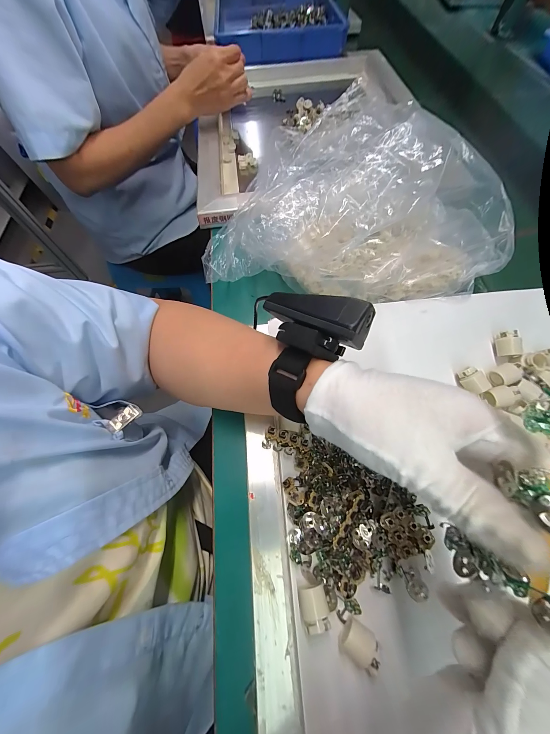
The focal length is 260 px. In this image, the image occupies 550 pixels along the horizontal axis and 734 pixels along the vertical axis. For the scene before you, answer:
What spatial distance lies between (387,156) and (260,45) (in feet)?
1.877

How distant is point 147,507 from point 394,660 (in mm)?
212

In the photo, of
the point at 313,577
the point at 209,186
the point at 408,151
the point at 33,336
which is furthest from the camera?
the point at 209,186

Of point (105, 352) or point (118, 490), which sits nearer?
point (118, 490)

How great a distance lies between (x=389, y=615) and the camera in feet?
0.676

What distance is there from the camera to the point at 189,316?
0.263 meters

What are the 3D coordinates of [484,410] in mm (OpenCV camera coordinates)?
(102, 21, 128)

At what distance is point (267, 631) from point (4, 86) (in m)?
0.643

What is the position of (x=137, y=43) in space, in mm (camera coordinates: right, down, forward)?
(-232, -544, 440)

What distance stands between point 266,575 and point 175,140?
80.0 centimetres

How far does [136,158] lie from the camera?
1.495 ft

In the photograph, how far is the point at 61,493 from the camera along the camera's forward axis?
15.7 centimetres

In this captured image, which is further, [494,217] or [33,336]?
[494,217]

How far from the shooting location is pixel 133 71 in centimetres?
46.8

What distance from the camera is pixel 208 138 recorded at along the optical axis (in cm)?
46.3

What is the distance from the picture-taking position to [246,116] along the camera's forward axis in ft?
1.997

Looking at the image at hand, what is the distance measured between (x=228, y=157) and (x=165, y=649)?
665mm

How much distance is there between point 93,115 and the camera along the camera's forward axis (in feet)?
1.274

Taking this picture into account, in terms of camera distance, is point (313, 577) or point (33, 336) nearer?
point (33, 336)

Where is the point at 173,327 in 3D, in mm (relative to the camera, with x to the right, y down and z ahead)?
(-99, -39, 255)

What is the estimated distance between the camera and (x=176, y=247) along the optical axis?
0.614 meters

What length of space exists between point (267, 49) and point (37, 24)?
469 millimetres

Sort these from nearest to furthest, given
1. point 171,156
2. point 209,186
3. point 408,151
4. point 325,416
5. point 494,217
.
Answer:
1. point 325,416
2. point 408,151
3. point 494,217
4. point 209,186
5. point 171,156
